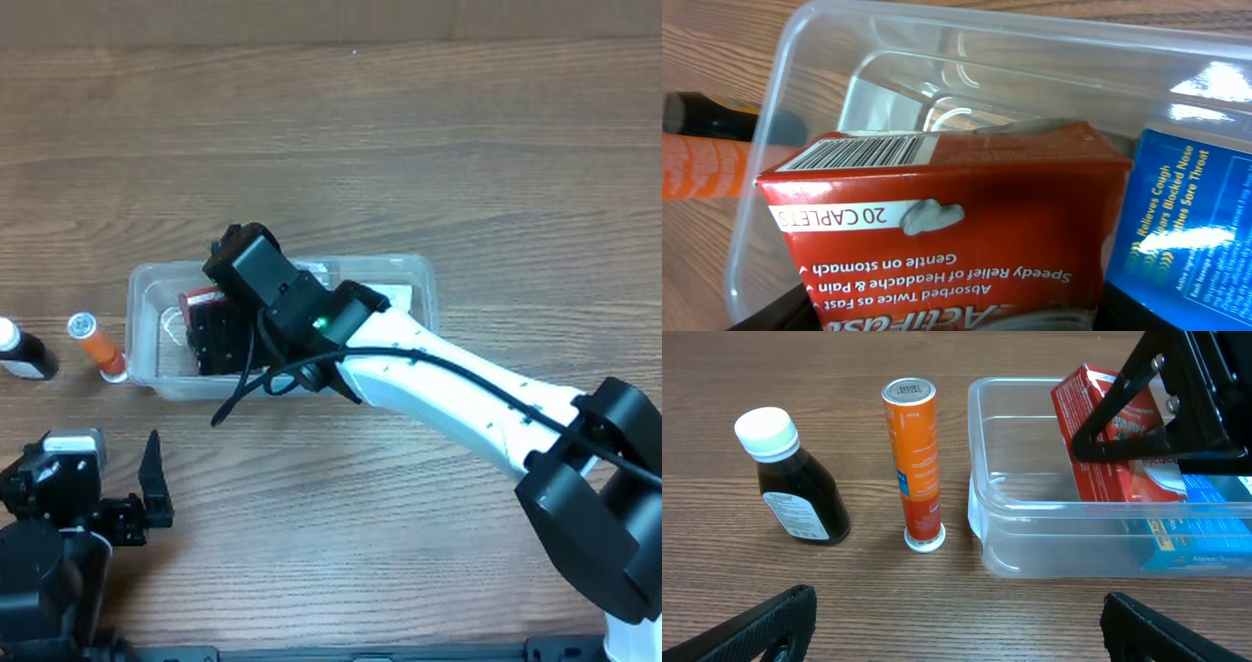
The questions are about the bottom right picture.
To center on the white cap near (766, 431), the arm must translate left.
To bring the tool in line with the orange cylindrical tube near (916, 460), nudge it left.
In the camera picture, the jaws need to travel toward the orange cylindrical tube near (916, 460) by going up.
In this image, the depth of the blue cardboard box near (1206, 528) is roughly 17 cm.
